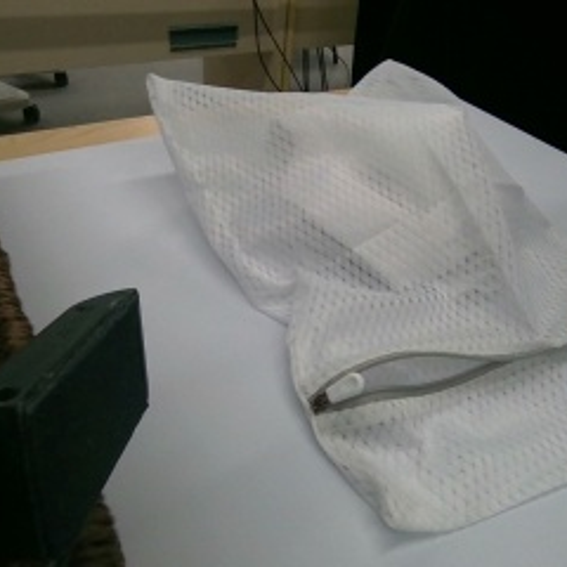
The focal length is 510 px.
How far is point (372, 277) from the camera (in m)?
0.32
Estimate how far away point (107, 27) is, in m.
1.35
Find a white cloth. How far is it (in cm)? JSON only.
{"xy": [379, 235], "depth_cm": 32.3}
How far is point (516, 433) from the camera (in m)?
0.27
